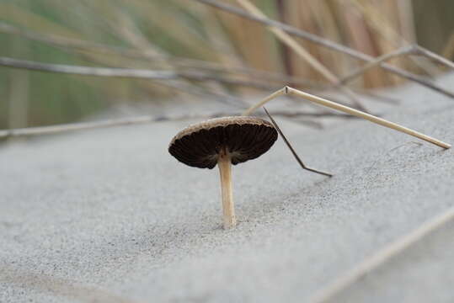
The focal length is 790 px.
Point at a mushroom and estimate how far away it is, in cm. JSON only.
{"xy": [223, 149], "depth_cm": 26.6}
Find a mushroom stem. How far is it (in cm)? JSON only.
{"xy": [227, 188], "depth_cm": 26.6}
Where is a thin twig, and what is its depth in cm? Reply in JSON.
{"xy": [345, 110], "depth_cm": 25.4}
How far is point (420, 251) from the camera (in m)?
0.205
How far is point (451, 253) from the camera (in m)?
0.204
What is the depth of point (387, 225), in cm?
21.7
